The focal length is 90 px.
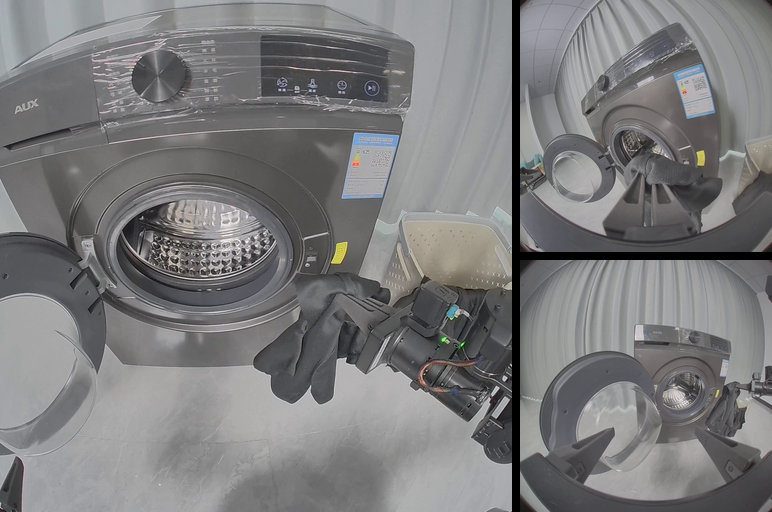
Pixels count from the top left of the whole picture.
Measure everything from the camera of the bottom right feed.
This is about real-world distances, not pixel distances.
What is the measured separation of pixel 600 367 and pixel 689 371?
0.425 meters

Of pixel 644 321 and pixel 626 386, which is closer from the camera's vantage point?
pixel 626 386

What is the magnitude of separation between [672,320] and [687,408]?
2.984ft

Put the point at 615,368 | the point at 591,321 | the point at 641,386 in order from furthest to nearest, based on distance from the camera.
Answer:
the point at 591,321 → the point at 641,386 → the point at 615,368

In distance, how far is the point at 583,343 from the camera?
2.612 ft

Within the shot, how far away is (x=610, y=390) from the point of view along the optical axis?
0.229m

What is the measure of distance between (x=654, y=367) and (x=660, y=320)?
2.396 feet

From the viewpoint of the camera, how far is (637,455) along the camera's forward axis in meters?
0.300

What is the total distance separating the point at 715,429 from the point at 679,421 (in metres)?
0.253

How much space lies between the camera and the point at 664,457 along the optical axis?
1.734 ft

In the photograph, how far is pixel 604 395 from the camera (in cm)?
21.4

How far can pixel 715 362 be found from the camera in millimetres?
401

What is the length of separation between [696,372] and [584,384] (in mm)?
505

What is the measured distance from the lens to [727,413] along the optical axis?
30.3 cm

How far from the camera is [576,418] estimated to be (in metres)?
0.157

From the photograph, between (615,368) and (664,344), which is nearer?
(615,368)

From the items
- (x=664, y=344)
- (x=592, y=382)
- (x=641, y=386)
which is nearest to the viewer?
(x=592, y=382)

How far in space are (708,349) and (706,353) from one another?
25 millimetres

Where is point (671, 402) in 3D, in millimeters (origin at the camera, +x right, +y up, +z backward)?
(226, -149, -722)

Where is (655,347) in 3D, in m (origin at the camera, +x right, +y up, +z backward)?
(0.044, 0.187, -0.394)

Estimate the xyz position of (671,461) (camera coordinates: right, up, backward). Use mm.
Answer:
(180, -567, -491)

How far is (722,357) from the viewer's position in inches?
15.24

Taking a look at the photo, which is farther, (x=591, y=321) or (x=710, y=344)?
(x=591, y=321)
